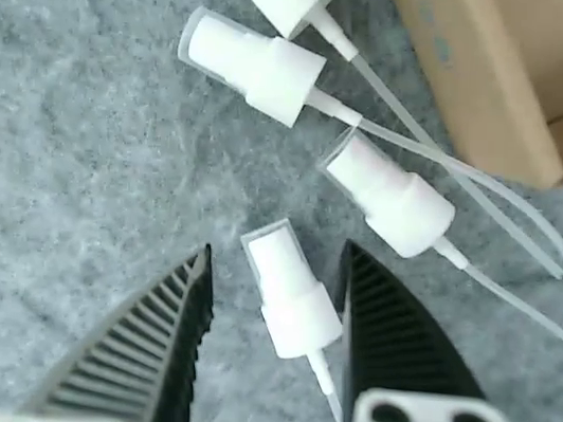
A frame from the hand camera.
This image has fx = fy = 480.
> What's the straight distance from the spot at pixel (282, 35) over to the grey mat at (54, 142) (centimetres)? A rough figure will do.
9 cm
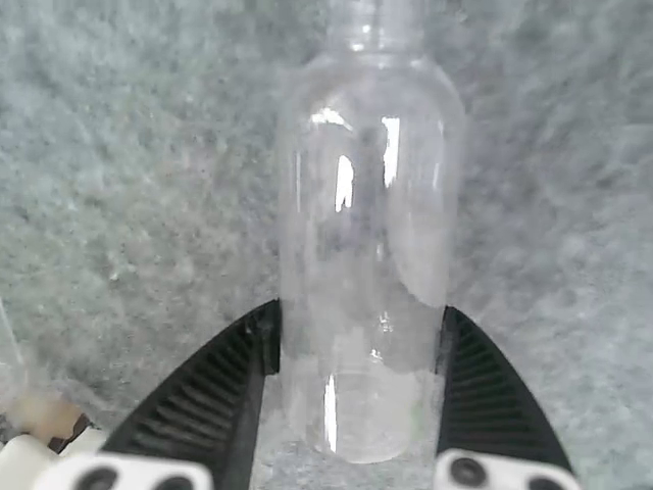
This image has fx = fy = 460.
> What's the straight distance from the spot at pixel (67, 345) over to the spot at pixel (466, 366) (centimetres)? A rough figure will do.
15 cm
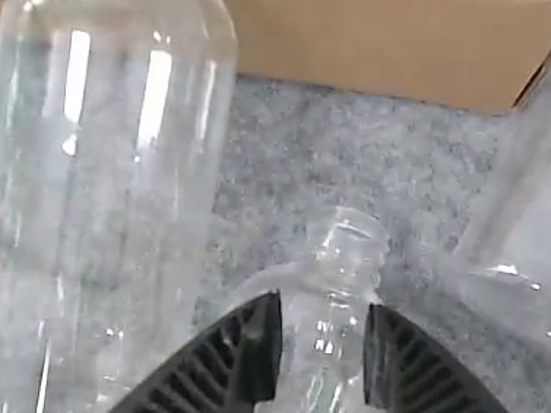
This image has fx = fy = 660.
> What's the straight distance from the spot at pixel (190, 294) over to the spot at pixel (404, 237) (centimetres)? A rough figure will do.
5 cm
